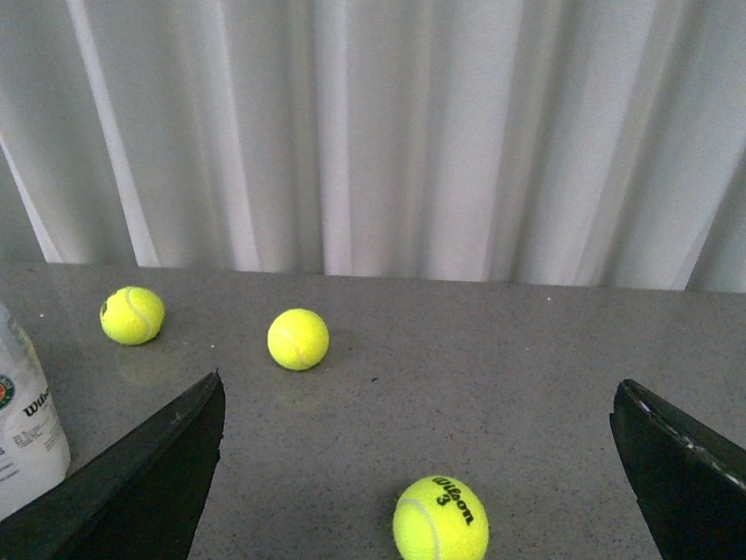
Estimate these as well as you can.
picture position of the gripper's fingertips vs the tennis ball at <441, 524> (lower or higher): higher
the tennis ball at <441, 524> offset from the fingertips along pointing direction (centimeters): 11.0
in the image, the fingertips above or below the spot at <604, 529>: above
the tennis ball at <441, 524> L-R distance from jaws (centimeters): 3.7 to the right
